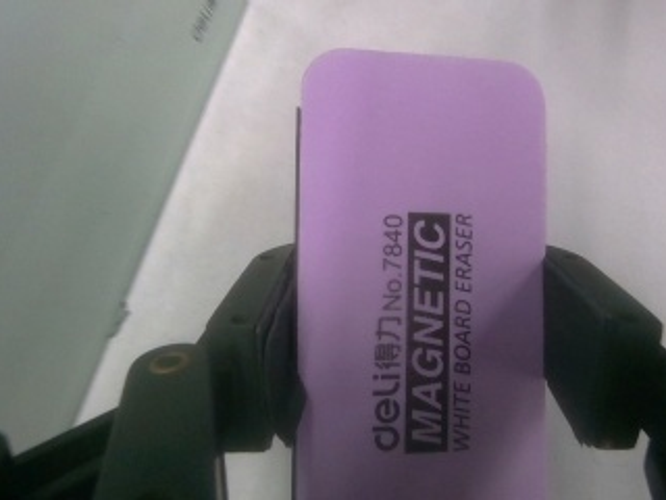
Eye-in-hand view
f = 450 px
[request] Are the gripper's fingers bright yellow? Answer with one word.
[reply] No
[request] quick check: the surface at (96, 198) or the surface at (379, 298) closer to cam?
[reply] surface at (379, 298)
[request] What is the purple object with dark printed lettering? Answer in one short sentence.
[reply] It is a magnetic whiteboard eraser.
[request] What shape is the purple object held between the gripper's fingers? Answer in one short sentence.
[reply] It is a rectangle with rounded corners.
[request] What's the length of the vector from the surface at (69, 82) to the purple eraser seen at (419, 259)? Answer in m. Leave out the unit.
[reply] 0.097
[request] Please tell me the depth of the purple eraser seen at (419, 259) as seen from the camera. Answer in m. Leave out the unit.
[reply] 0.079
